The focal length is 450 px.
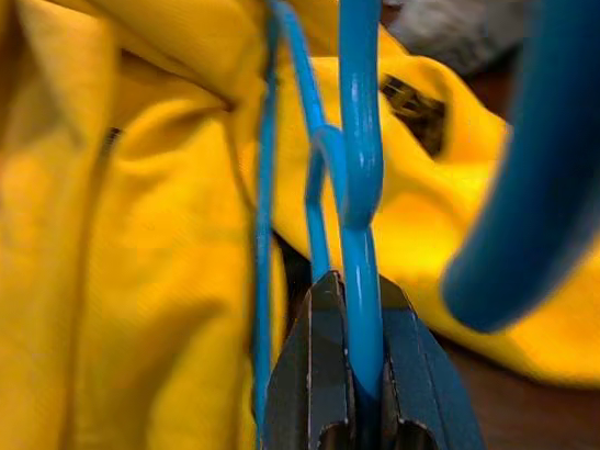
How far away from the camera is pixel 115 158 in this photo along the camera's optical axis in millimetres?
134

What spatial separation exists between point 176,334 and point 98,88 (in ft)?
0.258

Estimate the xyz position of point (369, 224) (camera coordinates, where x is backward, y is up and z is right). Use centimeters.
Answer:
(-8.2, 0.0, 1.3)

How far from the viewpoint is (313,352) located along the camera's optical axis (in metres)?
0.075

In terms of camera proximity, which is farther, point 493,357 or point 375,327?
point 493,357

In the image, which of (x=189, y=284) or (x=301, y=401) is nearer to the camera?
(x=301, y=401)

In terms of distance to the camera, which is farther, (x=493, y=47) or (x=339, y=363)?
(x=493, y=47)

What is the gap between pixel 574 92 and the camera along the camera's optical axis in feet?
0.165

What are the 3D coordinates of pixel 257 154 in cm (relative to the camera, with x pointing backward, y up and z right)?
(-17.2, 2.7, -1.6)

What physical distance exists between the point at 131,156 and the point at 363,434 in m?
0.105

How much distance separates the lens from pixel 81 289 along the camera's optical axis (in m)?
0.123

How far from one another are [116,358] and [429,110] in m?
0.146

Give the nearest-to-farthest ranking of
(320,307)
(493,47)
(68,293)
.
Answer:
1. (320,307)
2. (68,293)
3. (493,47)

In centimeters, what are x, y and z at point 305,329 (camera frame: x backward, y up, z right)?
(-8.1, -1.9, 0.1)

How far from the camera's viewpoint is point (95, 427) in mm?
119

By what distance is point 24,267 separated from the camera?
0.408 ft

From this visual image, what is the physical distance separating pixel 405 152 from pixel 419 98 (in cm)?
2.5

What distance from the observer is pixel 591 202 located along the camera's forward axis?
0.058 m

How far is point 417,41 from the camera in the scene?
247 mm

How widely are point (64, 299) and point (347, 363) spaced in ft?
0.281

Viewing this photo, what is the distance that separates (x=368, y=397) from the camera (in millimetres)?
73

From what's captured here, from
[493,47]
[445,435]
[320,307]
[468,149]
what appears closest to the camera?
[445,435]

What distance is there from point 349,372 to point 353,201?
2.9 cm
